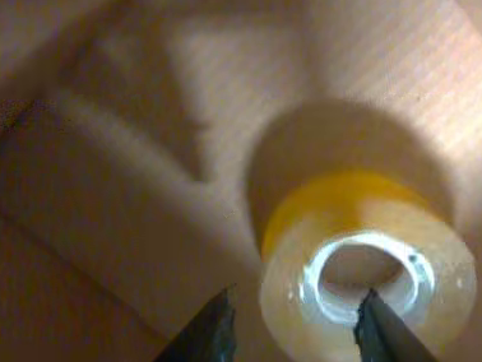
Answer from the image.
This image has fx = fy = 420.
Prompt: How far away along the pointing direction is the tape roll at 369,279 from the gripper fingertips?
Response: For the fingertips to be even with the tape roll at 369,279, the arm must advance 2.9 centimetres.

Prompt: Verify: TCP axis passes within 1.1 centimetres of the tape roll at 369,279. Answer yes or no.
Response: No.

